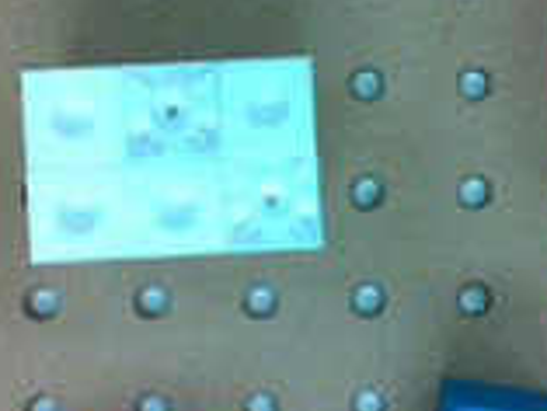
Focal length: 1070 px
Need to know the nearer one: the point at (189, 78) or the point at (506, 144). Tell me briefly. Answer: The point at (189, 78) is nearer.
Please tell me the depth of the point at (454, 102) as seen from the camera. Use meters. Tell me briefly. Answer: Estimated at 0.248m.
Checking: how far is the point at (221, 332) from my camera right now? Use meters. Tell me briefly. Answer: 0.251m, roughly.
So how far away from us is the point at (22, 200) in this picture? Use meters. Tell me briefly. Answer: It's roughly 0.250m from the lens.
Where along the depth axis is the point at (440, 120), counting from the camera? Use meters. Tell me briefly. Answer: 0.248m or so.
